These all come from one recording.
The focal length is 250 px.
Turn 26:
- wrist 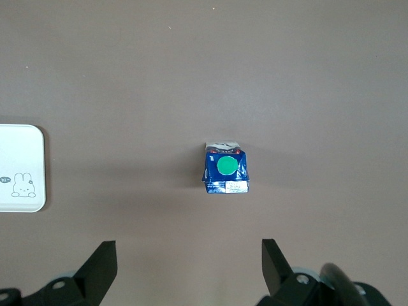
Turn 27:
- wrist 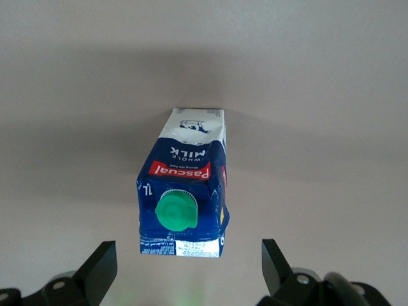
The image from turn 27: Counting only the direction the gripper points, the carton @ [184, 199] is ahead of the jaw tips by three centimetres.
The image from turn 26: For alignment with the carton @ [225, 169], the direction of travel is right.
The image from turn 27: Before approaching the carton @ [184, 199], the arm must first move zero centimetres to the left and two centimetres up.
